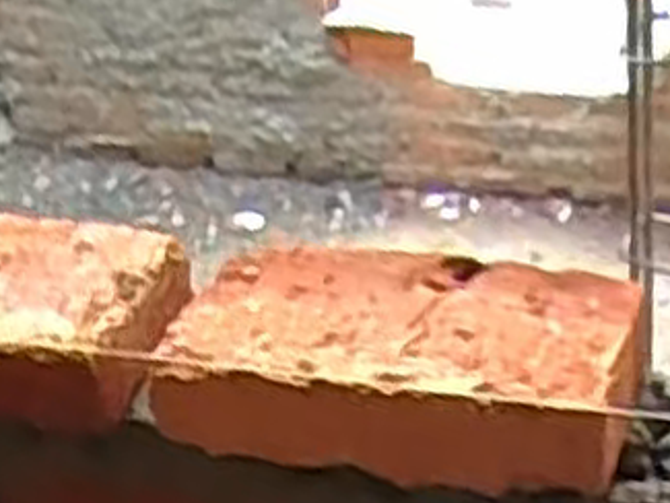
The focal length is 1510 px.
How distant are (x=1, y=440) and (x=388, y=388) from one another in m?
0.20

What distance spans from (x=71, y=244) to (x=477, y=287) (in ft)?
0.65

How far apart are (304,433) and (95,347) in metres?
0.10

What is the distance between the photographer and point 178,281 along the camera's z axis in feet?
2.30

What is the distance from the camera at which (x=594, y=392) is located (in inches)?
22.57

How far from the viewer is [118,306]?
66.8cm

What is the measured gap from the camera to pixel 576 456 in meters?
0.58

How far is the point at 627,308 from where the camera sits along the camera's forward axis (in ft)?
2.03

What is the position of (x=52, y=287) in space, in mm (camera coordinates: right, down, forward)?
(-127, 16, 684)

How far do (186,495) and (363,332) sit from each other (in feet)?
0.38

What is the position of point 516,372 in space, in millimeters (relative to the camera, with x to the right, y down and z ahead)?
(71, 47, 590)

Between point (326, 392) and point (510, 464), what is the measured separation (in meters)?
0.08

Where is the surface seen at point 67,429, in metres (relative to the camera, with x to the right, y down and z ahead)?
(-0.118, 0.078, 0.664)

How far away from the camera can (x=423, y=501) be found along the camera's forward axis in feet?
2.03

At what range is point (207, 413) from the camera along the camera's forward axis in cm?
63.1

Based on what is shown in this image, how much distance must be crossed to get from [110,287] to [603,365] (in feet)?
0.74

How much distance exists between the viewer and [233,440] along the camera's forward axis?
635mm

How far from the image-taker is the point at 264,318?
25.54 inches
